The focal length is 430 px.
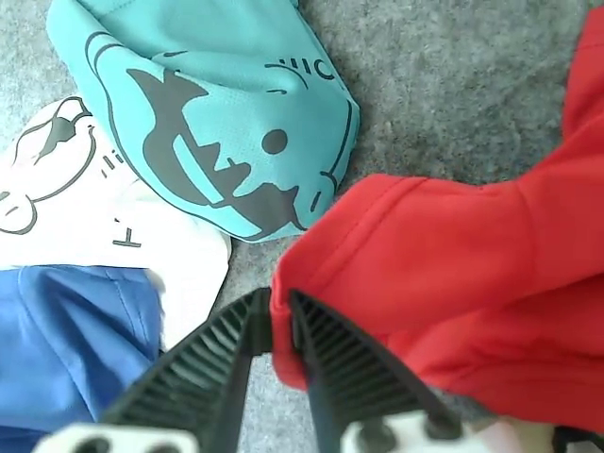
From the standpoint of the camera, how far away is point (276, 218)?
181 mm

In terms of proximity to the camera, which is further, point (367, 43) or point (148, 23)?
point (367, 43)

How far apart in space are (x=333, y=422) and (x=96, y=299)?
194mm

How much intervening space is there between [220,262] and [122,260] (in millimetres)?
58

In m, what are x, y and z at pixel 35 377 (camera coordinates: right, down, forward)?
(-0.135, 0.076, 0.217)

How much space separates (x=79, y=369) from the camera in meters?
0.222

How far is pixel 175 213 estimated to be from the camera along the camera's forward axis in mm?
221

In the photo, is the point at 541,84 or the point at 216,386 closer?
the point at 216,386

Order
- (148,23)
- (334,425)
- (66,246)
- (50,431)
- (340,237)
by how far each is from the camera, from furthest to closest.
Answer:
1. (66,246)
2. (50,431)
3. (148,23)
4. (340,237)
5. (334,425)

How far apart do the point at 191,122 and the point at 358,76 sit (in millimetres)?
101

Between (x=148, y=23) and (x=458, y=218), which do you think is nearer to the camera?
(x=458, y=218)

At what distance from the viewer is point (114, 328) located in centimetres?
23.7

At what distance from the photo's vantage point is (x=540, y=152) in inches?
7.66

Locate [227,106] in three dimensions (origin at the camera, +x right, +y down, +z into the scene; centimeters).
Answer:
(-2.7, -4.6, 16.1)

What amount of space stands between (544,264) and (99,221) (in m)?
0.222

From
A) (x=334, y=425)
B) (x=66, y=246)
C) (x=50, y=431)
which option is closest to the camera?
(x=334, y=425)

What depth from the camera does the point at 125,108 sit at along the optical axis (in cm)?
17.4

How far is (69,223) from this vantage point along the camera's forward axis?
24.3 cm

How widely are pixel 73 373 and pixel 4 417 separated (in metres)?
0.034

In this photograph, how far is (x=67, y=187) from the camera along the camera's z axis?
0.244 m

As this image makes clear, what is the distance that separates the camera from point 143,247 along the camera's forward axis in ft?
0.796

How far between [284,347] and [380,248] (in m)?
0.049

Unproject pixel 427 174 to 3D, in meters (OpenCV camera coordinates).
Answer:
(0.063, -0.027, 0.211)
